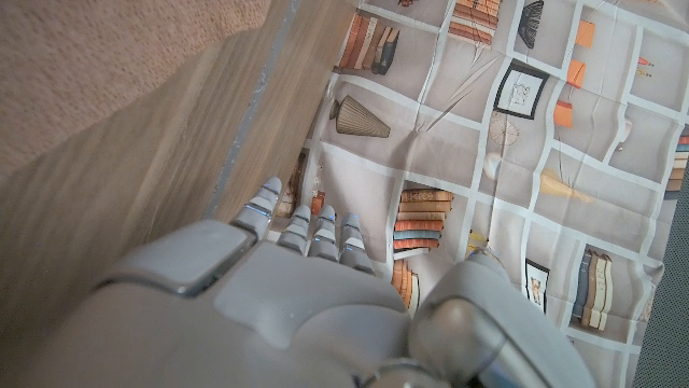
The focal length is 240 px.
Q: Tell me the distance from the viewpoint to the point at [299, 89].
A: 35.6 centimetres
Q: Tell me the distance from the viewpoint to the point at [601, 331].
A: 53.0 centimetres
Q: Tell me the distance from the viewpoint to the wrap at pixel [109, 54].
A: 9.9 centimetres
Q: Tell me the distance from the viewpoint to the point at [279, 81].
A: 27.2 centimetres
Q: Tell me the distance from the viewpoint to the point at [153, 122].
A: 13.2 centimetres
